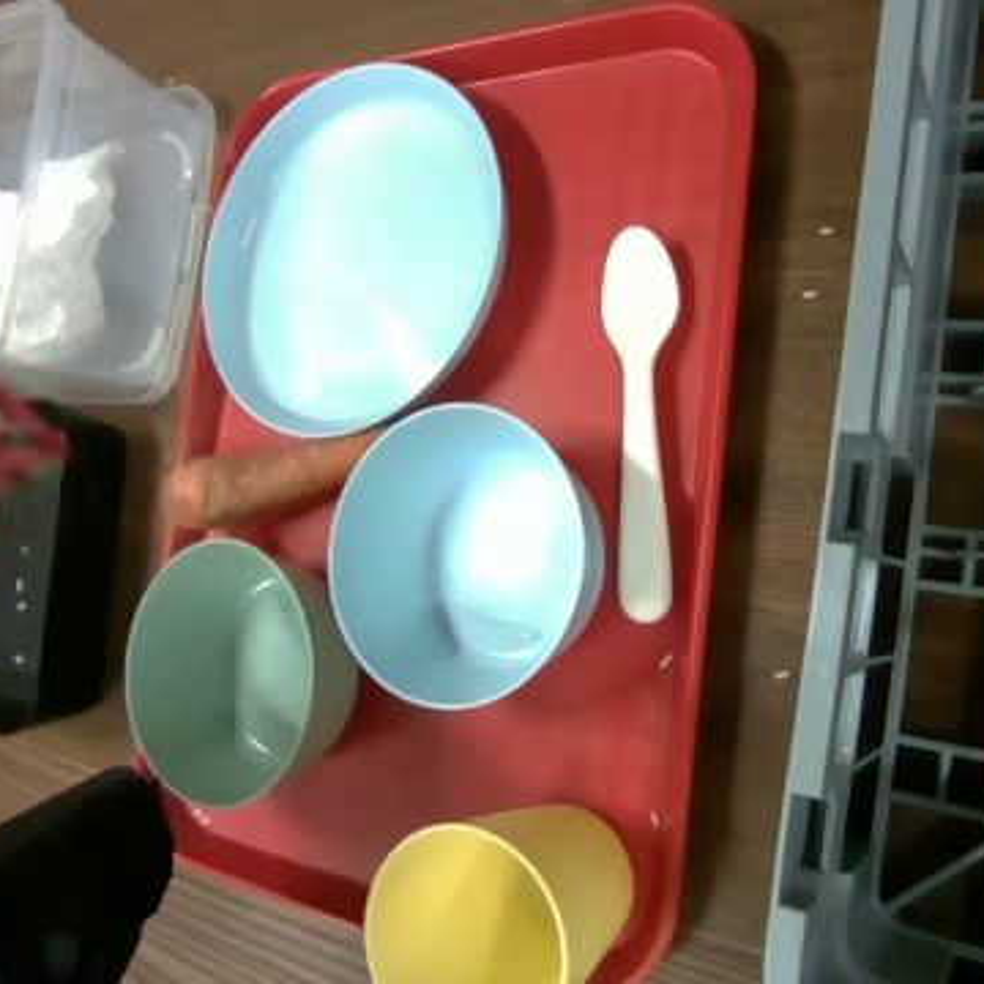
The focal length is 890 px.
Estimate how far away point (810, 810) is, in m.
0.229
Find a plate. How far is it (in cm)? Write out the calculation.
Position in the image: (356, 241)
Edges: (295, 432), (416, 69)
Size in the image = sqrt((416 - 295)**2 + (432 - 69)**2) = 383 px
Physical size ~ 18.4 cm
Depth = focal length * physical size / size in the image = 890 * 18.4 / 383 = 42.8 cm
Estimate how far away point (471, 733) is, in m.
0.384
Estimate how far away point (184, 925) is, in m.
0.448
